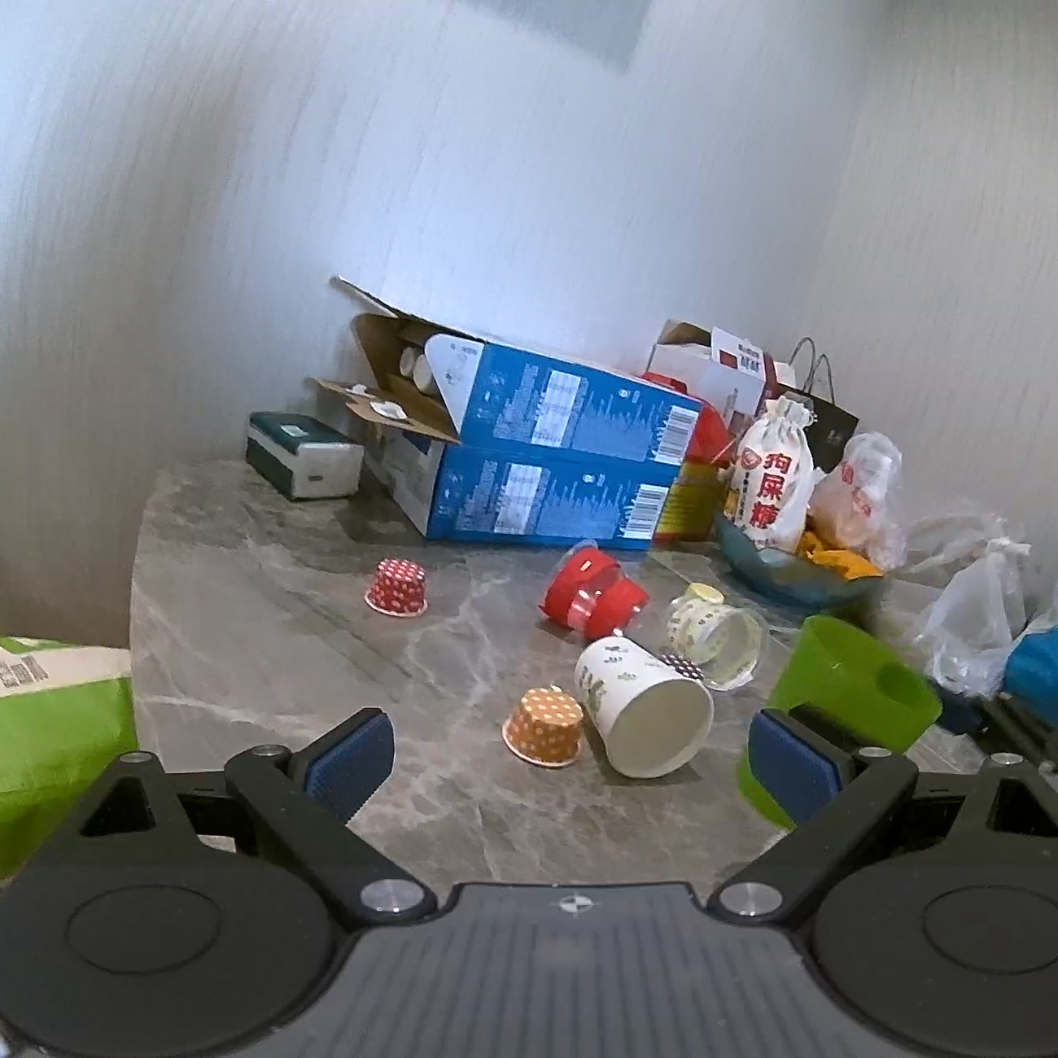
how wide the red cup at 591,591 is (inches)? Just the number. 2.8
In this picture, how far from the camera is the marble table at 286,619 (inches)? Just the number. 15.8
Find the distance between the red cup at 591,591 and the camera. Report lengths in inches. Just the number. 18.9
Hey, which is nearer the camera, the white pouch at 773,480 or the white paper cup at 643,708? white paper cup
